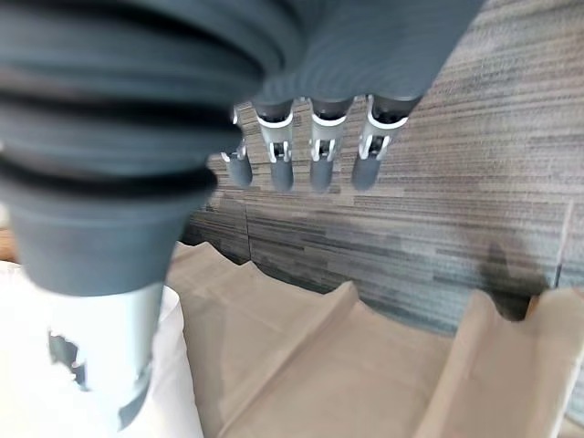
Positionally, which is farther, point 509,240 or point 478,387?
point 509,240

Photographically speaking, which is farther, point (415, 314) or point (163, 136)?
point (415, 314)

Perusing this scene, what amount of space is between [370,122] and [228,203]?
927 millimetres

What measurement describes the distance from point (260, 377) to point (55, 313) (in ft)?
1.251

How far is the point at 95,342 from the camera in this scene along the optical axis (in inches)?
3.11

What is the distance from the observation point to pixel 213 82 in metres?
0.058

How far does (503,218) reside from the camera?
21.20 inches

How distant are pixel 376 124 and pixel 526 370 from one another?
1.351 ft

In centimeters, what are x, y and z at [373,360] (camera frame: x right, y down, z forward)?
(13.8, 18.5, 42.0)

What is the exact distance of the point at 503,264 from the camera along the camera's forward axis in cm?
55.4

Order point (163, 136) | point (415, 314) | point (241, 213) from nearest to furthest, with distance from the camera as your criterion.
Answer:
point (163, 136)
point (415, 314)
point (241, 213)

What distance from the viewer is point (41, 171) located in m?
0.056

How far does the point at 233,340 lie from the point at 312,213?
434mm

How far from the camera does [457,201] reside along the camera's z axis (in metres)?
0.578

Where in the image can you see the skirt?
(366, 357)

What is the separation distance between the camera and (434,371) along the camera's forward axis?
0.393m

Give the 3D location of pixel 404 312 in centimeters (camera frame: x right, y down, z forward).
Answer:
(30.6, 19.3, 70.3)

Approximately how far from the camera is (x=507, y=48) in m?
0.479
